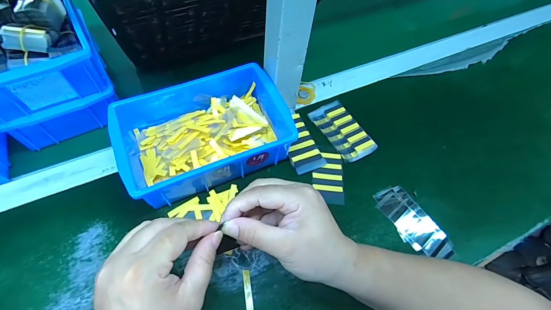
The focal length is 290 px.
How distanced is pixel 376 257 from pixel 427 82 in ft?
1.279

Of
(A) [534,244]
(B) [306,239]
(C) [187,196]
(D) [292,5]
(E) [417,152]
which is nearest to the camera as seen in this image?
(B) [306,239]

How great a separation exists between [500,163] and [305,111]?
0.961 ft

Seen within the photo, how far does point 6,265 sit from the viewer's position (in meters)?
0.304

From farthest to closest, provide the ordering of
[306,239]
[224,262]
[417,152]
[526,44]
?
[526,44], [417,152], [224,262], [306,239]

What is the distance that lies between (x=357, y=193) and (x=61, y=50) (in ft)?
1.318

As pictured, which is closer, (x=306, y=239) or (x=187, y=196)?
(x=306, y=239)

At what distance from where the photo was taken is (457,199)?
1.255 feet

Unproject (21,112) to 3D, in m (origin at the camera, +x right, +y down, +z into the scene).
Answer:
(-0.291, -0.049, 0.326)

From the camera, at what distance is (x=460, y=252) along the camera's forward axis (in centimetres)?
34.4

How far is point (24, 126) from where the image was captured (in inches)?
13.43

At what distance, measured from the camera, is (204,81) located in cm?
39.3

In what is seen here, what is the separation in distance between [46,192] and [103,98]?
0.134 m

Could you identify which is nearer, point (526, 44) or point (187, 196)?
point (187, 196)

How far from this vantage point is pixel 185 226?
207mm

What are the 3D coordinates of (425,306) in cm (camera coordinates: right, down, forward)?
(12.7, 12.9, 24.2)

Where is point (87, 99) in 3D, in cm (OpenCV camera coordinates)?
(-23.2, -6.9, 35.2)

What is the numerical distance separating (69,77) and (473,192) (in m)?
0.528

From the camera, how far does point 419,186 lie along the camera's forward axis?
1.273 ft

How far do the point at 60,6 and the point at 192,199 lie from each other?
0.287m

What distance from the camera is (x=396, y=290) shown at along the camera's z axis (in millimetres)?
236

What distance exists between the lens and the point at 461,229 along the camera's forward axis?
354 mm

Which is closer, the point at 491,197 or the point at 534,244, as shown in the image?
the point at 491,197
